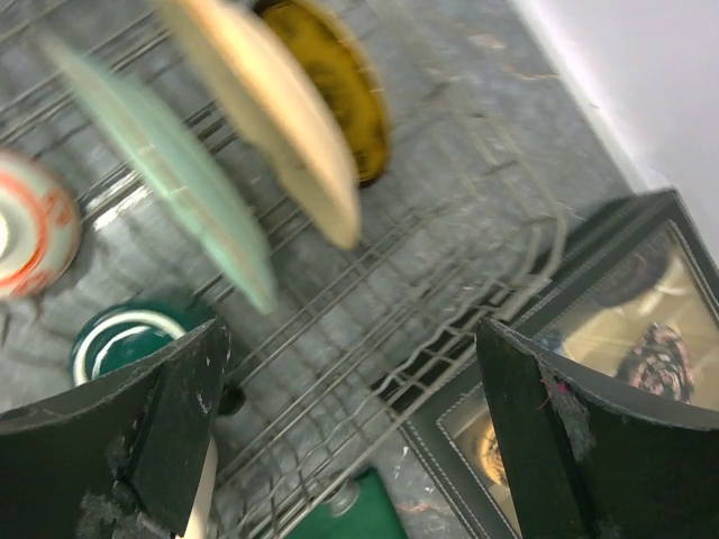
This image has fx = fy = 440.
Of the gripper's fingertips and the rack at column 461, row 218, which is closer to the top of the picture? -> the rack at column 461, row 218
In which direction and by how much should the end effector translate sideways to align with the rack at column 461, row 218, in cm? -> 10.6 centimetres right
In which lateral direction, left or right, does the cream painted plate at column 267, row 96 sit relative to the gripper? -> left
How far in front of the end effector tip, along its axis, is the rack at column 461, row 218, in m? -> 0.241 metres
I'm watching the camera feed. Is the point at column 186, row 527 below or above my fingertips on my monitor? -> below
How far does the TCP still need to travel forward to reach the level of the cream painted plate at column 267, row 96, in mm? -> 104 millimetres
